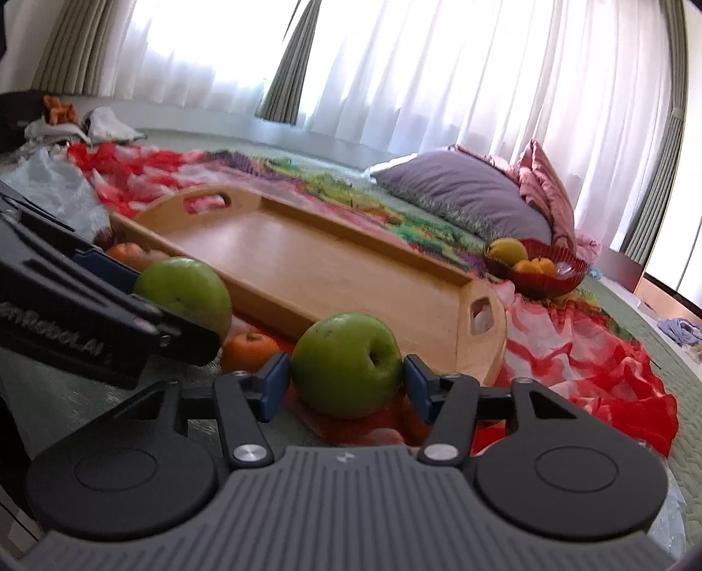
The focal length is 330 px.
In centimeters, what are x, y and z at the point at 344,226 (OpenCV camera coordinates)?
(-0.6, -7.2, 43.7)

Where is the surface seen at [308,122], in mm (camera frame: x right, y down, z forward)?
(-241, -946, 1807)

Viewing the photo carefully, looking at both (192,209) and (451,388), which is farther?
(192,209)

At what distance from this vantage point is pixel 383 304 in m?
0.295

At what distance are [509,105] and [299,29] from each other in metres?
1.226

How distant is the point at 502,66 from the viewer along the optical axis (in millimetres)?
1298

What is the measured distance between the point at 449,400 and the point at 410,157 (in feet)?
4.132

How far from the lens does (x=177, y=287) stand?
0.138 m

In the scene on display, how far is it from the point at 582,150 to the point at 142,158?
6.090 feet

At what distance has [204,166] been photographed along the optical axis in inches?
24.88

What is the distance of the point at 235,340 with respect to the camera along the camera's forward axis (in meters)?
0.169

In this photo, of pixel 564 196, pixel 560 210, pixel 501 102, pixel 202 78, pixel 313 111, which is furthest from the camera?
pixel 313 111

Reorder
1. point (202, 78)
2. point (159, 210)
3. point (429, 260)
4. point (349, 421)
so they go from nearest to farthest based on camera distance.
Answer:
1. point (349, 421)
2. point (159, 210)
3. point (429, 260)
4. point (202, 78)

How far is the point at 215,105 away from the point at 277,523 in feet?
5.742

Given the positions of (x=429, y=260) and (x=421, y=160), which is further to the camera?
(x=421, y=160)

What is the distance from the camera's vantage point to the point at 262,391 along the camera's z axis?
9.5 centimetres

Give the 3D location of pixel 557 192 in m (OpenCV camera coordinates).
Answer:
(0.747, -0.313, 0.967)

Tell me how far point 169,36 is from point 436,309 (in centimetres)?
146.4

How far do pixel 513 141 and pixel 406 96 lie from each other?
612mm

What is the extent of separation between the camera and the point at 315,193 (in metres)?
0.664

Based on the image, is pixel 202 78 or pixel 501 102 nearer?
pixel 202 78

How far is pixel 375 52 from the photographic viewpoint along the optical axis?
151.6cm

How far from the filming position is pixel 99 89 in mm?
733
